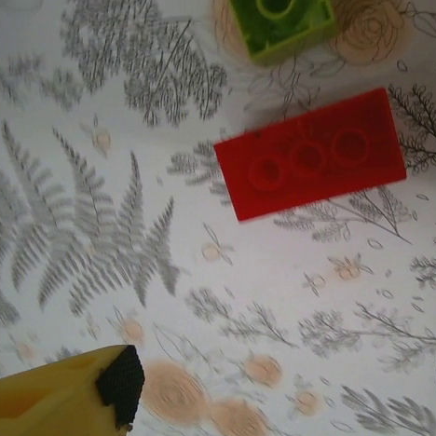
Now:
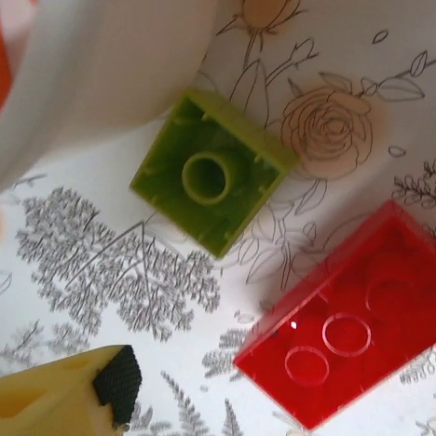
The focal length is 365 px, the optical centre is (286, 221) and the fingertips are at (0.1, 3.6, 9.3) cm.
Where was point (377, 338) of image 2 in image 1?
[325, 171]
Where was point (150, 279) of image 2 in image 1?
[169, 70]
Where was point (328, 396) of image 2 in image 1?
[268, 202]
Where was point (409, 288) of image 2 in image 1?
[366, 144]
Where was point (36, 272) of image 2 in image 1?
[69, 15]
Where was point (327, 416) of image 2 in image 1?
[258, 217]
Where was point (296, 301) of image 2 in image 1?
[285, 122]
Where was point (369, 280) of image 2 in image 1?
[344, 127]
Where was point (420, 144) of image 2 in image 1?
[419, 70]
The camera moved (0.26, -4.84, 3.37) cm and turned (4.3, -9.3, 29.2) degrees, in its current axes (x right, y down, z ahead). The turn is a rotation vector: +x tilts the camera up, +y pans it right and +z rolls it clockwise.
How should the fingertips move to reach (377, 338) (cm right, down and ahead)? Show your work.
In image 1: (325, 171)
Lens distortion: small
Corrected for the turn = (325, 171) rotated by (-4.3, 9.3, -29.2) degrees = (360, 169)
Disparity in y = 169 − 338 = -169 px
Pixels from centre = 169 − 221 = -52 px
Depth = (focal length × move down − pixels from centre × move ahead) ÷ disparity = (365 × (-4.84) − (-52) × 3.37) ÷ (-169) = (-1766.6 − (-175.24)) ÷ (-169) = -1591.36 ÷ (-169) = 9.4 cm
Right of the camera = (x − centre x) × depth ÷ focal length = (377 − 286) × 9.4 ÷ 365 = 2.3 cm
Down from the camera = (y − centre y) × depth ÷ focal length = (338 − 221) × 9.4 ÷ 365 = 3.0 cm
Offset = (right, down, depth) − fingertips = (2.3, 3.0, 9.4) − (0.1, 3.6, 9.3) = (2.2, -0.6, 0.1) cm
Between the fingers? maybe
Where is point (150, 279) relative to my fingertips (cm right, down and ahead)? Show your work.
In image 1: (169, 70)
Lens distortion: small
Corrected for the turn = (169, 70) rotated by (-4.3, 9.3, -29.2) degrees = (184, 163)
Disparity in y = 163 − 279 = -116 px
Pixels from centre = 163 − 221 = -58 px
Depth = (focal length × move down − pixels from centre × move ahead) ÷ disparity = (365 × (-4.84) − (-58) × 3.37) ÷ (-116) = (-1766.6 − (-195.46)) ÷ (-116) = -1571.14 ÷ (-116) = 13.5 cm
Right of the camera = (x − centre x) × depth ÷ focal length = (150 − 286) × 13.5 ÷ 365 = -5.0 cm
Down from the camera = (y − centre y) × depth ÷ focal length = (279 − 221) × 13.5 ÷ 365 = 2.1 cm
Offset = (right, down, depth) − fingertips = (-5.0, 2.1, 13.5) − (0.1, 3.6, 9.3) = (-5.1, -1.5, 4.2) cm
Between the fingers? no
